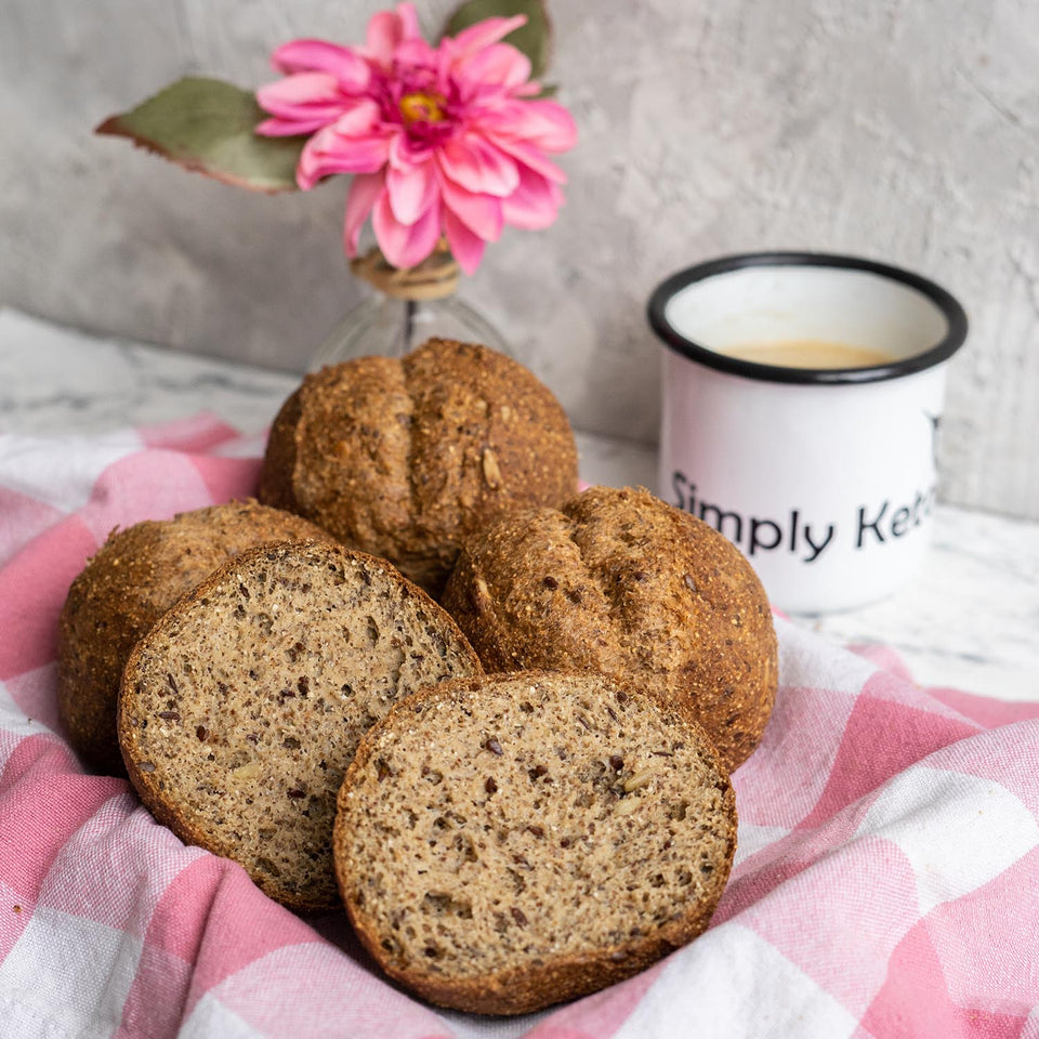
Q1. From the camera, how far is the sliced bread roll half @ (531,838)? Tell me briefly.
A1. Estimated at 41.4 cm.

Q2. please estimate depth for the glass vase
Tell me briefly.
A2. Looks like 60.1 cm.

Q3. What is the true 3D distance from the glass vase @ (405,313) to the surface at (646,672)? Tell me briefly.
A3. The distance is about 20.0 cm.

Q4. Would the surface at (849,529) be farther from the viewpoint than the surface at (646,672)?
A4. Yes.

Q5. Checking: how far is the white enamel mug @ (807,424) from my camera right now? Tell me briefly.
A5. The camera is 53.2 cm from the white enamel mug @ (807,424).

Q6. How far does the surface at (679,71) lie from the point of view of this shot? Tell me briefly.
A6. 60.6 cm or so.

